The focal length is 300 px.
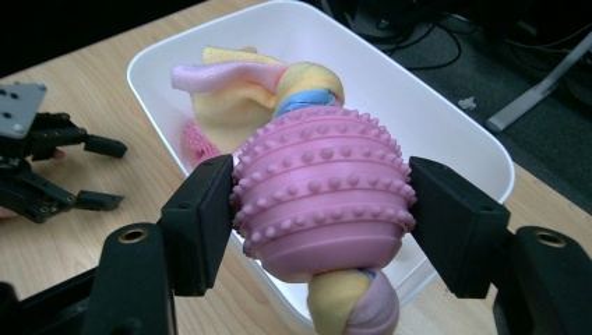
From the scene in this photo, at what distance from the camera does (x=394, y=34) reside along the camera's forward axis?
1600mm

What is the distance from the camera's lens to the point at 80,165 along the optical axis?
1.151 ft

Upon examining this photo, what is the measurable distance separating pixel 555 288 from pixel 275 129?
2.55 inches

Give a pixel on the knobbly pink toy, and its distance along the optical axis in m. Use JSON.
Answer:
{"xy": [321, 194], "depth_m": 0.071}

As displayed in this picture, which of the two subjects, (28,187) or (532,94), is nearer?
(28,187)

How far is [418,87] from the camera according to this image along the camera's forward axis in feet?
0.783

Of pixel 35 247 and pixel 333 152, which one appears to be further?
pixel 35 247

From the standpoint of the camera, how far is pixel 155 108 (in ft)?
0.804

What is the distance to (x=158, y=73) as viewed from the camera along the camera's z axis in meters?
0.258

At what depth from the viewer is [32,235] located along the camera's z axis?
1.007 feet

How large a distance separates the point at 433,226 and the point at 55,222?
37.3 cm

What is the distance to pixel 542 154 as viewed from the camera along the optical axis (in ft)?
4.089

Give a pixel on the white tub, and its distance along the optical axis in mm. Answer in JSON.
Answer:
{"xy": [447, 110], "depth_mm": 228}

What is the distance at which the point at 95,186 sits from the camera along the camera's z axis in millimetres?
338

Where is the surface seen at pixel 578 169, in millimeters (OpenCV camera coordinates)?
(1141, 10, 1215)

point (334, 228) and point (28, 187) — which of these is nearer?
point (334, 228)

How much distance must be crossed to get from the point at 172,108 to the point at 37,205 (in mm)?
141

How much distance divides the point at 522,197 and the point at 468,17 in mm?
1778

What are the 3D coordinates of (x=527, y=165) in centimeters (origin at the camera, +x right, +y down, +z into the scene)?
(93.2, -0.7, 121.2)
